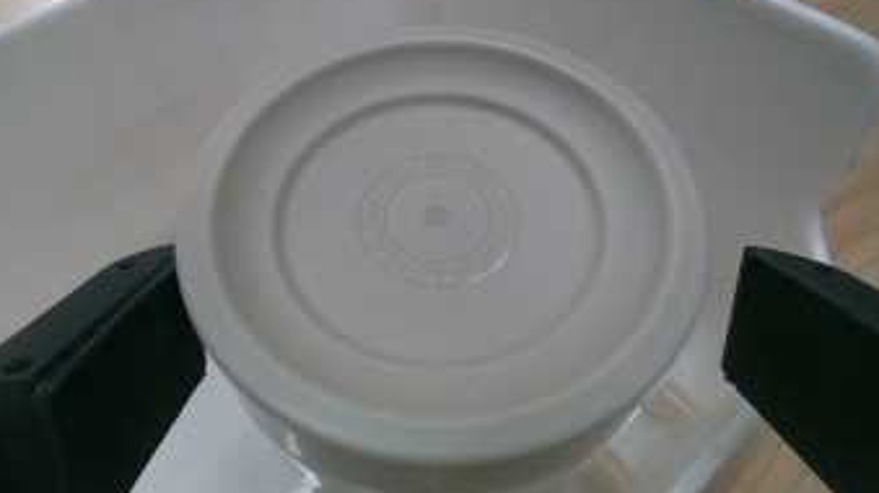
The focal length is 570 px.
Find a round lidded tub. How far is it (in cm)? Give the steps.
Location: (442, 258)
Opposite edges: (245, 393), (649, 116)
Apparent span = sqrt((649 - 245)**2 + (393 - 116)**2) = 490 px
Actual span ~ 7.4 cm
Depth = focal length * actual span / apparent span = 570 * 7.4 / 490 = 8.6 cm
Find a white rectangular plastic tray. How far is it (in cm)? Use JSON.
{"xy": [19, 167], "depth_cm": 12.5}
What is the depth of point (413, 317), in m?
0.078
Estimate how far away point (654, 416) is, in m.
0.152
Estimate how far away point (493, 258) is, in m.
0.084
